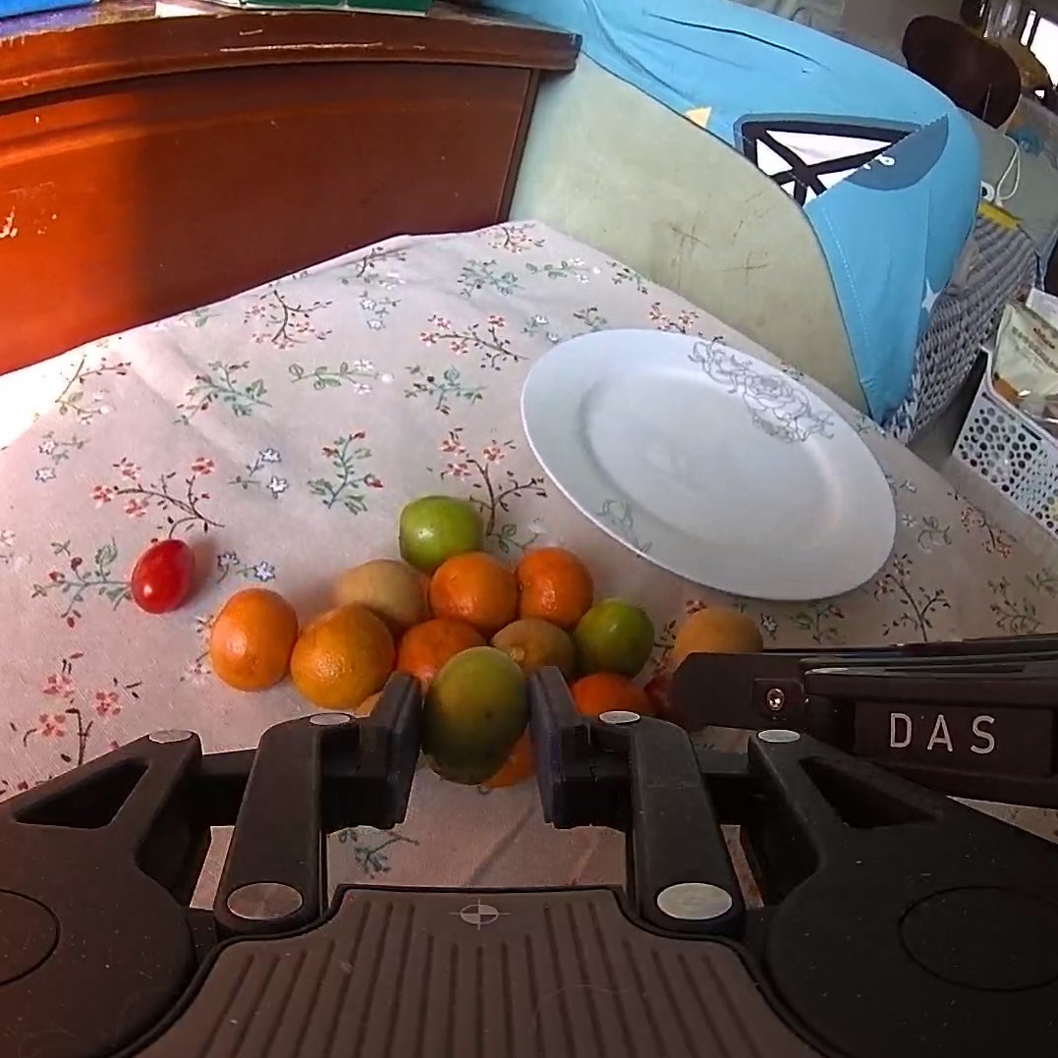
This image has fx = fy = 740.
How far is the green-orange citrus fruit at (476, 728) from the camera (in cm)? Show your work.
True size ~ 2.7 cm
Edge pixels: (475, 784), (478, 649)
Apparent size = sqrt((478 - 475)**2 + (784 - 649)**2) = 135 px
Distance from the camera = focal length * true size / apparent size = 740 * 2.7 / 135 = 14.8 cm
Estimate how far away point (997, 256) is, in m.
1.010
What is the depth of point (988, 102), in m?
1.398
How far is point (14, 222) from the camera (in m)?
0.280
